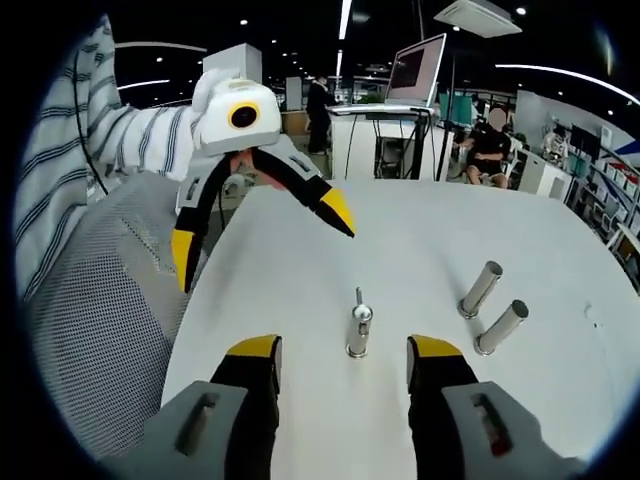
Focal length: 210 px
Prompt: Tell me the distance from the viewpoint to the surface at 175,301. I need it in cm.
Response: I'd say 20.2 cm.

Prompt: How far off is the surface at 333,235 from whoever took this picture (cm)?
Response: Around 29.7 cm.

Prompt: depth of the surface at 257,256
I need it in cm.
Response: Estimated at 26.5 cm.

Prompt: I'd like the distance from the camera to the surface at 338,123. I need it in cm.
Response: 167.5 cm.

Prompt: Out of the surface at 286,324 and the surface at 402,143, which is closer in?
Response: The surface at 286,324 is closer.

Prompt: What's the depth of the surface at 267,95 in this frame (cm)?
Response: It's about 13.9 cm away.

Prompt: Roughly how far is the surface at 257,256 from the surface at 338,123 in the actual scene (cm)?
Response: It's about 179.4 cm.

